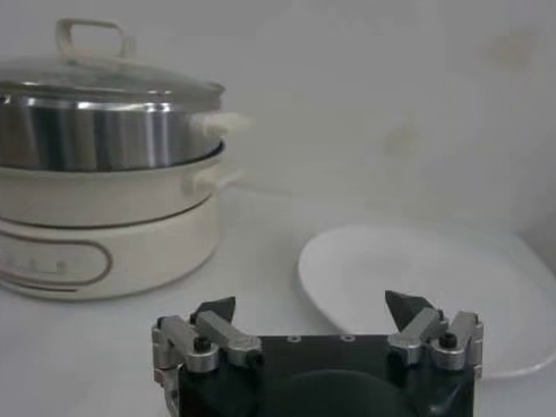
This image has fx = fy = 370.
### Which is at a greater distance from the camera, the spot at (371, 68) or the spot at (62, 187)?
That would be the spot at (371, 68).

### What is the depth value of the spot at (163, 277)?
I'd estimate 428 mm.

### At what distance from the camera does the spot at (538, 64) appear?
Close to 602 mm.

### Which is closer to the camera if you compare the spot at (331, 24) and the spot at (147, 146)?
The spot at (147, 146) sits closer.

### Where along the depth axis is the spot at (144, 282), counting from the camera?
413 mm from the camera.

